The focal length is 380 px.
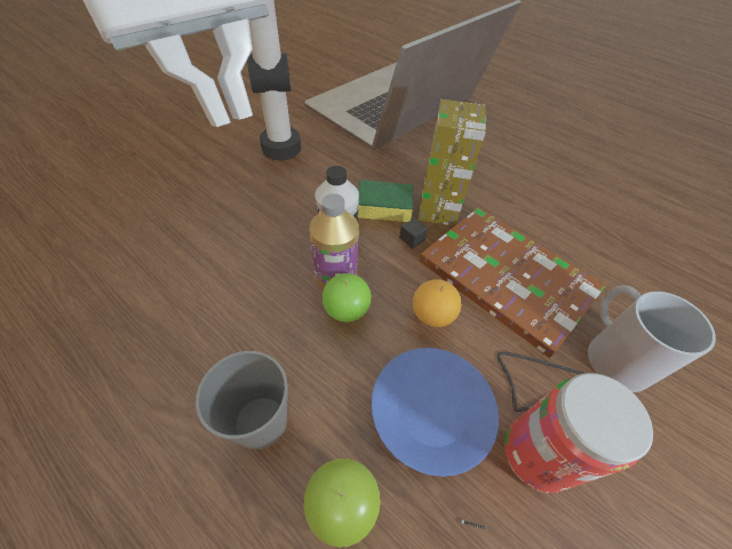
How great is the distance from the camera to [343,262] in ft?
1.77

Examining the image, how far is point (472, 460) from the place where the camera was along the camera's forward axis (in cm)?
43.3

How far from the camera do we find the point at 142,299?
56.7cm

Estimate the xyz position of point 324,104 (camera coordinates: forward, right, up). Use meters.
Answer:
(0.903, -0.100, 0.405)

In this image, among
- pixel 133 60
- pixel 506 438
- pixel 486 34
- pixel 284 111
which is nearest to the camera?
pixel 506 438

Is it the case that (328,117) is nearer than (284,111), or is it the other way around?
(284,111)

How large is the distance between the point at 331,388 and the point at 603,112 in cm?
96.9

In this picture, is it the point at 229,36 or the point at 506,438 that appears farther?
the point at 506,438

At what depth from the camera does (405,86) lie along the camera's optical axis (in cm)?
70.9

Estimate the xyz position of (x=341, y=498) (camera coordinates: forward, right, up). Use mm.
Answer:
(359, -23, -212)

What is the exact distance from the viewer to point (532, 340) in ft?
1.77

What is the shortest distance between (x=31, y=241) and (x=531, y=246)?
83.2cm

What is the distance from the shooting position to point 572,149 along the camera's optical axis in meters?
0.85

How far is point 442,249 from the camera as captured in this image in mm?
626

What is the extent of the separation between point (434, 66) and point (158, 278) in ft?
2.05

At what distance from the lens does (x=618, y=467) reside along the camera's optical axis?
326 millimetres

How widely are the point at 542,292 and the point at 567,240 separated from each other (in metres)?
0.16

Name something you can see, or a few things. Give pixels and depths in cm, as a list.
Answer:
- box (452, 160): 58.3 cm
- plate (435, 412): 47.8 cm
- sponge (386, 200): 66.8 cm
- laptop (415, 80): 71.9 cm
